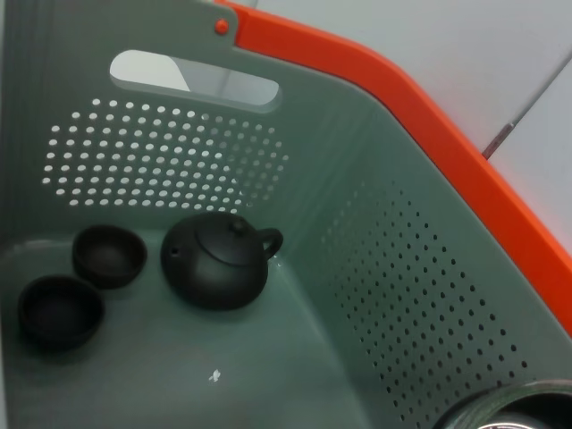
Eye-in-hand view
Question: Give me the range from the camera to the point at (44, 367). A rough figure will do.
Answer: 13 in

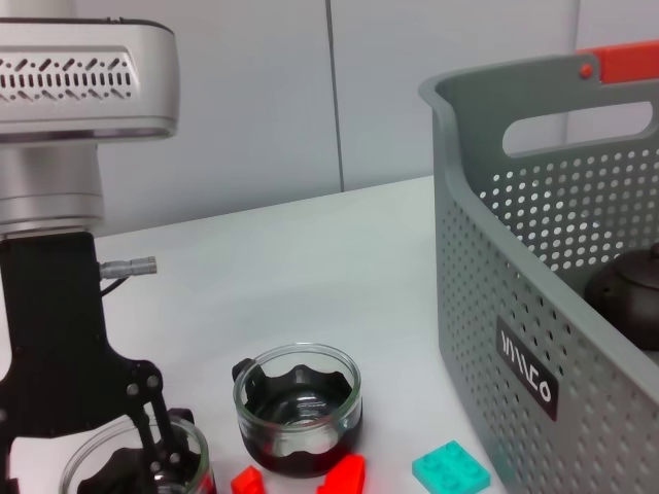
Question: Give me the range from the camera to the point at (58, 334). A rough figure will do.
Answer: 11 in

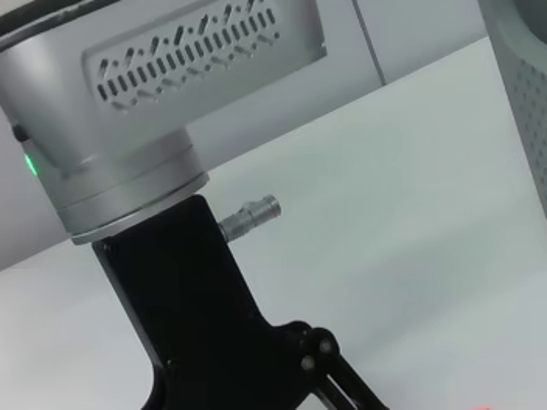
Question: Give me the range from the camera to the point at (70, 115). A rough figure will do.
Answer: 12 in

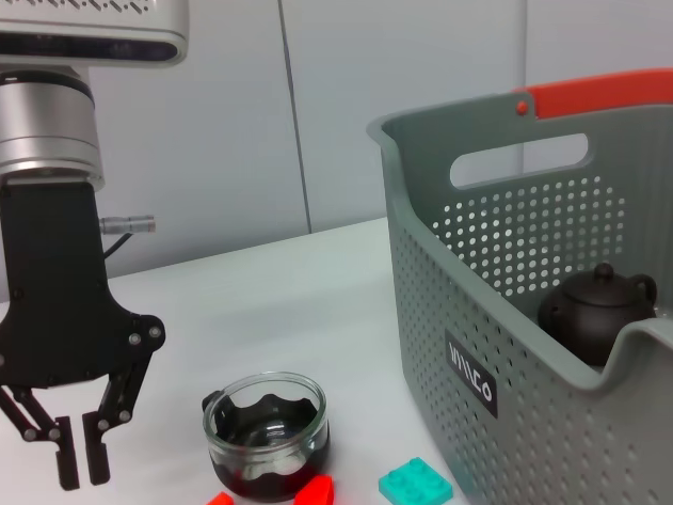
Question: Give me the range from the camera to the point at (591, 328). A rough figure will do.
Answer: 18 in

